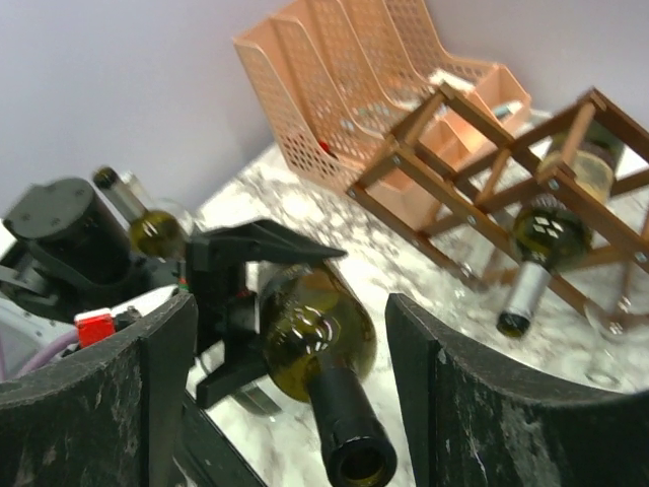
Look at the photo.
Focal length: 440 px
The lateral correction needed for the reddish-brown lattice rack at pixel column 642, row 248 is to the right.
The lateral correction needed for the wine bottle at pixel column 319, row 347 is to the right.
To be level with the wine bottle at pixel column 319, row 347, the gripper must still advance 3.7 centimeters.
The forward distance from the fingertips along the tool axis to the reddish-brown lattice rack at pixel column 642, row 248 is 16.2 centimeters.
